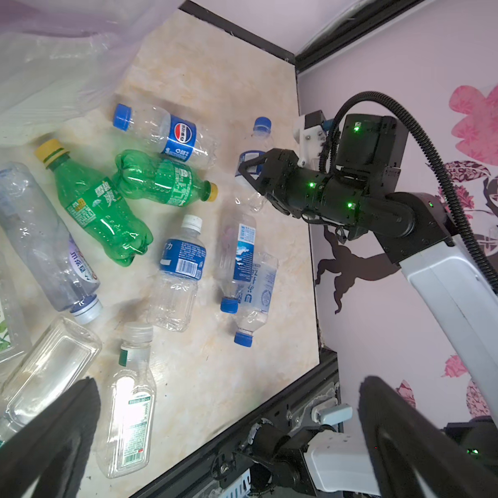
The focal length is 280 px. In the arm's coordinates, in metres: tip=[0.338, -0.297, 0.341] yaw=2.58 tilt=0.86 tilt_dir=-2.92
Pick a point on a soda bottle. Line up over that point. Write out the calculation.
Soda bottle: pixel (90, 198)
Spot straight below the gripper: (61, 307)
Error right in the picture ≈ 0.020 m
Error up in the picture ≈ 0.117 m
Picture right, in the arm's axes = (cos(yaw), sin(yaw)) = (cos(2.58), sin(2.58)) = (-0.846, 0.533)
Picture up, in the arm's axes = (-sin(yaw), cos(yaw)) = (-0.533, -0.846)
Move = error right × picture right + error up × picture up = 0.020 × (-0.846, 0.533) + 0.117 × (-0.533, -0.846) = (-0.079, -0.088) m
Goal = tip + move = (0.338, -0.297) + (-0.079, -0.088) = (0.259, -0.385) m
Distance to move = √((-0.079)² + (-0.088)²) = 0.118 m
Lined up to begin with (within 0.02 m)? 0.118 ≥ 0.02, so no
